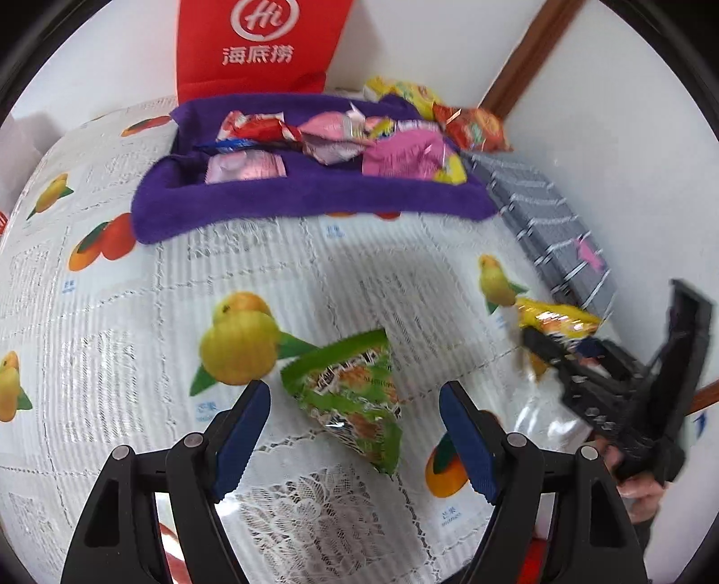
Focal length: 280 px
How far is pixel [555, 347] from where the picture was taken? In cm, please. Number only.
15.7

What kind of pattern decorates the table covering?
It is decorated with printed fruits and green leaves on a white, lace-like background.

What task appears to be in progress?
Grippers appear to be picking up or sorting snack packets on the table.

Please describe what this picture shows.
A gripper with two black and blue jaws is positioned over a table with a fruit-patterned cover, on which a green snack packet lies in front of a purple-lined container of assorted packets, while a second gripper at the right is near a yellow packet.

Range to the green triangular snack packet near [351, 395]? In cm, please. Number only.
13.4

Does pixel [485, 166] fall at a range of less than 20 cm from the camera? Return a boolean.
False

